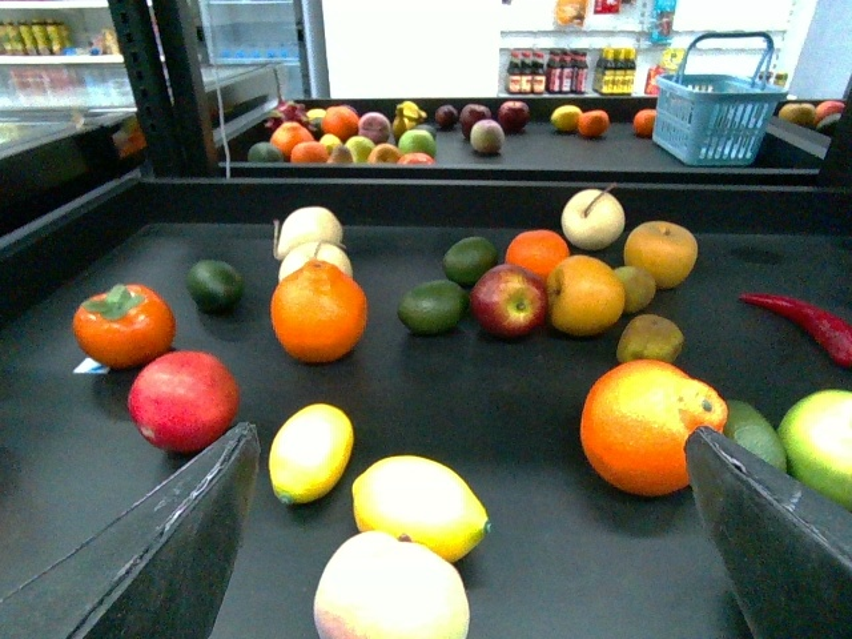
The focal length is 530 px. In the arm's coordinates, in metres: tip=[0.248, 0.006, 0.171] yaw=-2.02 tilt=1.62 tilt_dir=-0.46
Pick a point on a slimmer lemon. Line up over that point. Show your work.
Slimmer lemon: pixel (310, 453)
Spot straight below the gripper: below the image
Error right in the image ~ -0.099 m
Error up in the image ~ 0.223 m
Image right, in the arm's axes = (cos(yaw), sin(yaw)) = (cos(-2.02), sin(-2.02)) = (-0.434, -0.901)
Image up, in the arm's axes = (-sin(yaw), cos(yaw)) = (0.901, -0.434)
Move = error right * image right + error up * image up = -0.099 * (-0.434, -0.901) + 0.223 * (0.901, -0.434) = (0.244, -0.008) m
New position = tip + move = (0.248, 0.006) + (0.244, -0.008) = (0.492, -0.002) m
Length of the move = sqrt(0.244**2 + (-0.008)**2) = 0.244 m
Lined up before moving (within 0.02 m)? 0.244 >= 0.02, so no
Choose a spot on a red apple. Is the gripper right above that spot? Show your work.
Red apple: pixel (185, 400)
Spot straight below the gripper: below the image
Error right in the image ~ -0.203 m
Error up in the image ~ 0.264 m
Image right, in the arm's axes = (cos(yaw), sin(yaw)) = (cos(-2.02), sin(-2.02)) = (-0.434, -0.901)
Image up, in the arm's axes = (-sin(yaw), cos(yaw)) = (0.901, -0.434)
Move = error right * image right + error up * image up = -0.203 * (-0.434, -0.901) + 0.264 * (0.901, -0.434) = (0.326, 0.068) m
New position = tip + move = (0.248, 0.006) + (0.326, 0.068) = (0.574, 0.074) m
Length of the move = sqrt(0.326**2 + 0.068**2) = 0.333 m
Lined up (within 0.02 m)? 0.333 >= 0.02, so no
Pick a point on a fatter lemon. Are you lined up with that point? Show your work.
Fatter lemon: pixel (417, 506)
Spot straight below the gripper: below the image
Error right in the image ~ -0.019 m
Error up in the image ~ 0.168 m
Image right, in the arm's axes = (cos(yaw), sin(yaw)) = (cos(-2.02), sin(-2.02)) = (-0.434, -0.901)
Image up, in the arm's axes = (-sin(yaw), cos(yaw)) = (0.901, -0.434)
Move = error right * image right + error up * image up = -0.019 * (-0.434, -0.901) + 0.168 * (0.901, -0.434) = (0.160, -0.056) m
New position = tip + move = (0.248, 0.006) + (0.160, -0.056) = (0.408, -0.050) m
Length of the move = sqrt(0.160**2 + (-0.056)**2) = 0.170 m
Lined up (within 0.02 m)? 0.170 >= 0.02, so no
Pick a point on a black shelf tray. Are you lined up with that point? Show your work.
Black shelf tray: pixel (533, 386)
Spot straight below the gripper: below the image
Error right in the image ~ 0.092 m
Error up in the image ~ 0.364 m
Image right, in the arm's axes = (cos(yaw), sin(yaw)) = (cos(-2.02), sin(-2.02)) = (-0.434, -0.901)
Image up, in the arm's axes = (-sin(yaw), cos(yaw)) = (0.901, -0.434)
Move = error right * image right + error up * image up = 0.092 * (-0.434, -0.901) + 0.364 * (0.901, -0.434) = (0.288, -0.241) m
New position = tip + move = (0.248, 0.006) + (0.288, -0.241) = (0.536, -0.235) m
Length of the move = sqrt(0.288**2 + (-0.241)**2) = 0.376 m
Lined up (within 0.02 m)? 0.376 >= 0.02, so no
